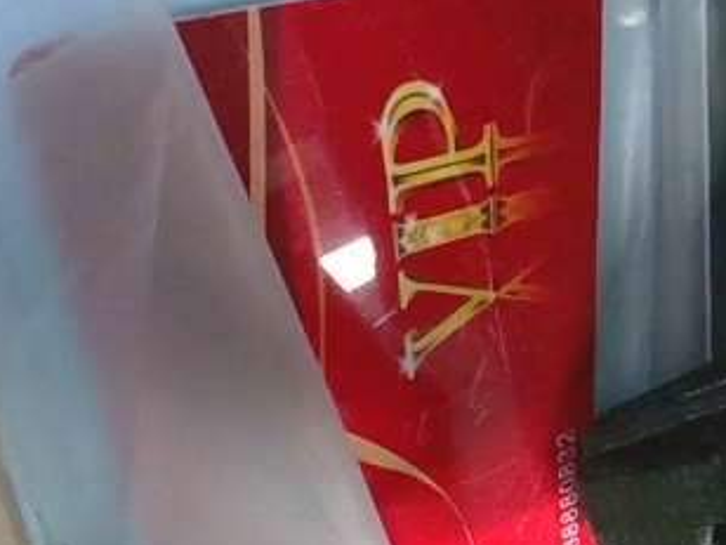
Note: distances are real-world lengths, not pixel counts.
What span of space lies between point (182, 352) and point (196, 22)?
0.096ft

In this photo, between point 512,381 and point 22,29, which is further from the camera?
point 512,381

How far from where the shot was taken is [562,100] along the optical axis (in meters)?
0.10

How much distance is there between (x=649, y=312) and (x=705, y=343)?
0.46 inches

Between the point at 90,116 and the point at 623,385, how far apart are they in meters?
0.07

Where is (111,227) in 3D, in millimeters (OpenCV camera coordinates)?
(-21, -4, 80)

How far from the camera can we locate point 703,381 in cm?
10.0

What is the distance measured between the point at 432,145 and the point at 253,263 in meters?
0.02

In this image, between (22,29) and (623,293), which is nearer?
(22,29)

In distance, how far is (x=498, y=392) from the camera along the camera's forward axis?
10.2 cm

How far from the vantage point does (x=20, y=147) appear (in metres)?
0.08

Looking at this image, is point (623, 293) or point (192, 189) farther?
point (623, 293)

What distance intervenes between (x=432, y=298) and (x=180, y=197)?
28 mm

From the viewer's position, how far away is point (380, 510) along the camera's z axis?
9.9 centimetres

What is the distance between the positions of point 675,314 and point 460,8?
4.8 cm

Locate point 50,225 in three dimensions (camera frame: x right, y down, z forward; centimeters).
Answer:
(-2.6, -0.4, 7.9)

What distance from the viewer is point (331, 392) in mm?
93

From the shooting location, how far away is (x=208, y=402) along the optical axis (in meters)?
0.09

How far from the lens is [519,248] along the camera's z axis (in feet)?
0.32

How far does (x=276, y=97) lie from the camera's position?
0.273 ft

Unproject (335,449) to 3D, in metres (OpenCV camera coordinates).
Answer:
(-0.003, 0.018, 0.095)
